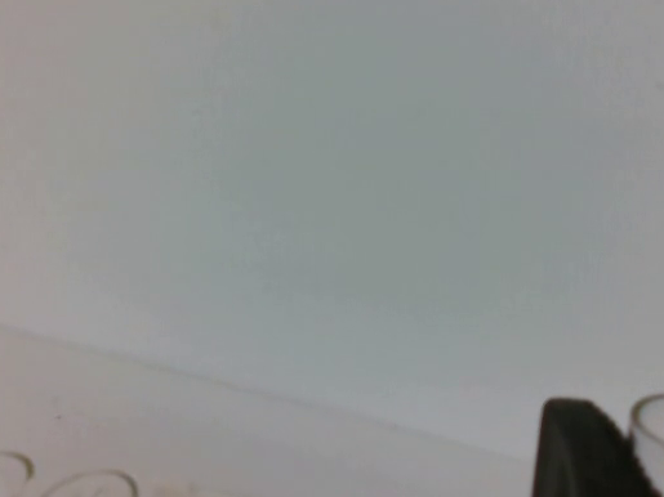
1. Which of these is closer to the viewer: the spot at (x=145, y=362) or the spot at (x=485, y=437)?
the spot at (x=485, y=437)
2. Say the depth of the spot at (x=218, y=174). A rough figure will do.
0.40 m
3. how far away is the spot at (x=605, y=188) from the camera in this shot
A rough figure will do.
0.34 m
